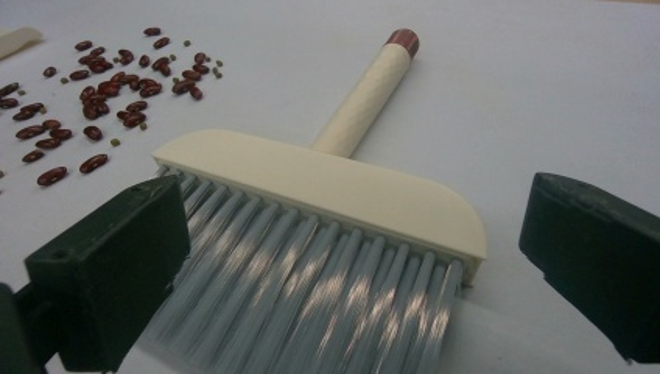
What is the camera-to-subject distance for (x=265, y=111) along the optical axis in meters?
0.228

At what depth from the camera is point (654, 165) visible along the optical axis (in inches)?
6.52

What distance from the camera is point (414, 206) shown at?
0.447ft

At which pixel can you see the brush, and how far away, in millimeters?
(327, 187), 146 millimeters

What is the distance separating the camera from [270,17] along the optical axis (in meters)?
0.341

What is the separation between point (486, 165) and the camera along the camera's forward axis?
17.6 centimetres

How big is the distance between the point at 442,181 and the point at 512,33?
0.185 metres

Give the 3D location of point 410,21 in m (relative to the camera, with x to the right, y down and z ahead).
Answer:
(0.074, -0.151, 0.308)

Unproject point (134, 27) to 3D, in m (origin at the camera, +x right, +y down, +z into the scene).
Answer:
(-0.206, -0.168, 0.354)

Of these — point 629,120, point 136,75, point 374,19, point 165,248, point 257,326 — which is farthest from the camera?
point 374,19

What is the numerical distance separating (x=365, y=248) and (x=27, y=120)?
276mm

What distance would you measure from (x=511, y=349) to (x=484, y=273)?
29 millimetres

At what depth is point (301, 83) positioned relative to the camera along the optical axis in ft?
0.816

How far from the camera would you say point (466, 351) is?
11.7cm

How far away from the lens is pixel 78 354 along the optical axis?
0.058 m

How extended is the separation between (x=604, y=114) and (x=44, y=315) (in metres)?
0.257

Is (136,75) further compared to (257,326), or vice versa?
(136,75)
